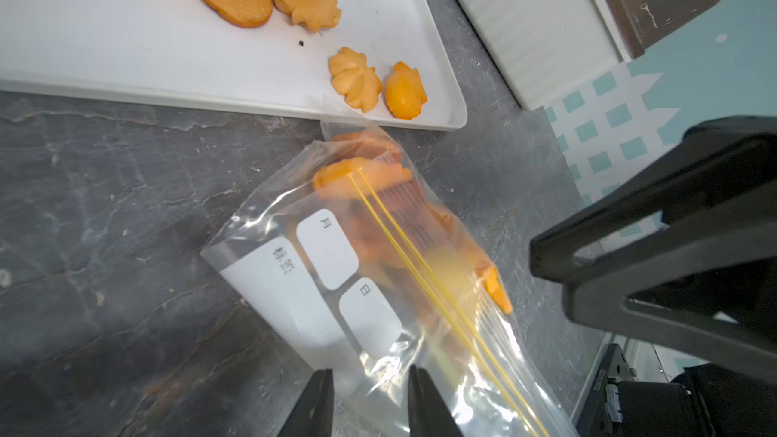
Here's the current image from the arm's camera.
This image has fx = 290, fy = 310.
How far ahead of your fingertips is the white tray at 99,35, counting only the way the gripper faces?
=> 2.8 in
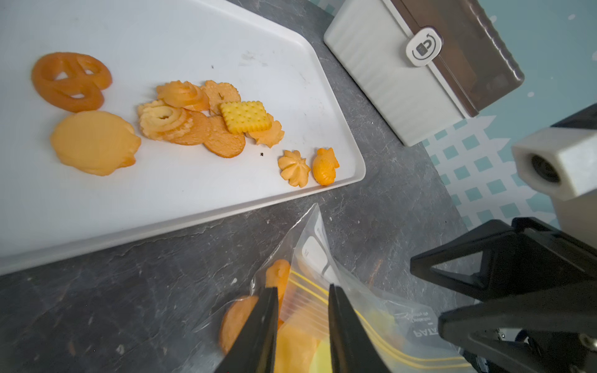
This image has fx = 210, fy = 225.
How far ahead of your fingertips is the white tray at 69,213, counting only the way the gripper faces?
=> 1.6 in
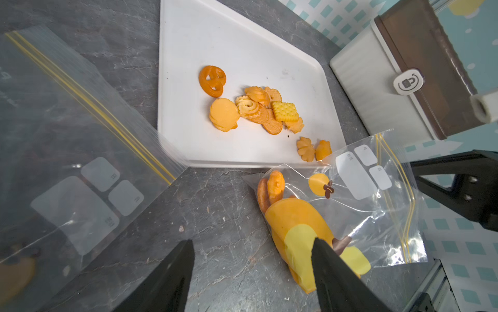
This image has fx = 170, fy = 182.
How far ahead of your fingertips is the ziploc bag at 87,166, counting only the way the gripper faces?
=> 2.4 in
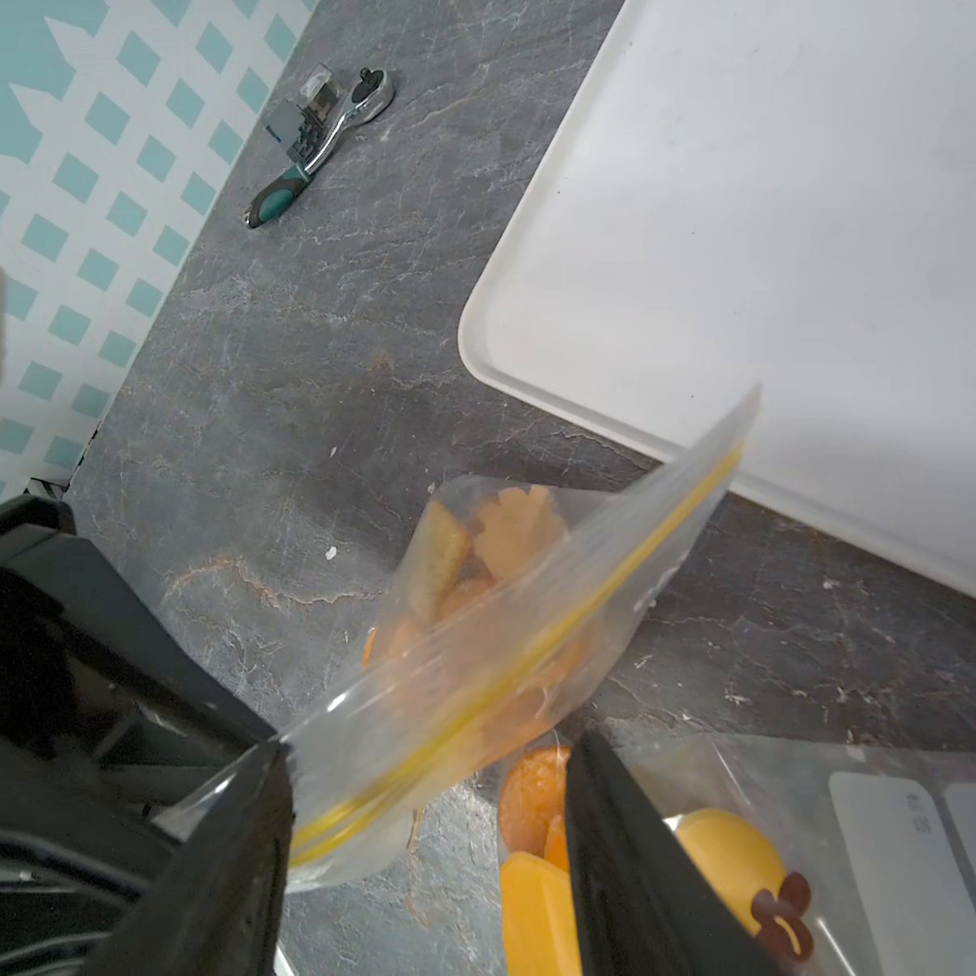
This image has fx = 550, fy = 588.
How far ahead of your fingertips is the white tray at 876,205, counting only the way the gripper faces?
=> 6.6 in
